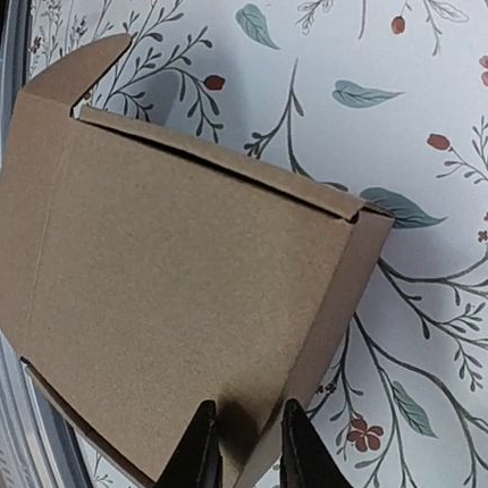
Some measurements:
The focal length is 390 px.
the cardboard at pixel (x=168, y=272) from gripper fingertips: 4.4 cm.
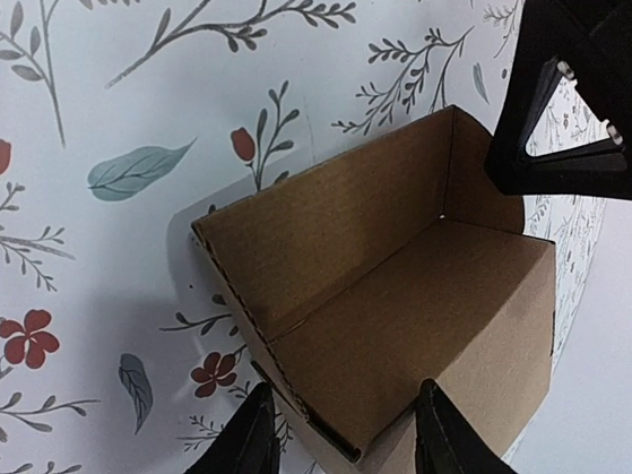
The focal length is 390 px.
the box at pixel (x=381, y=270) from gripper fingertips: 5.8 cm.
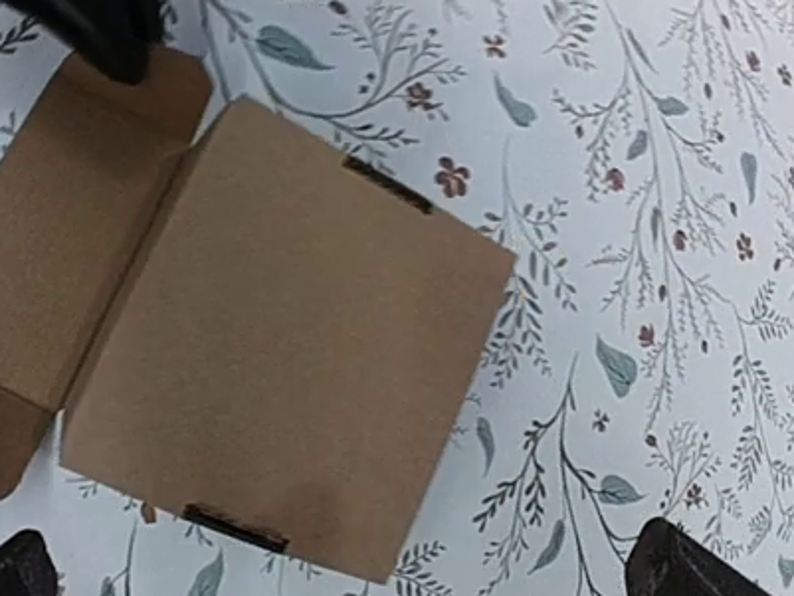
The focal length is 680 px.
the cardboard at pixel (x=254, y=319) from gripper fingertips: 9.0 cm.
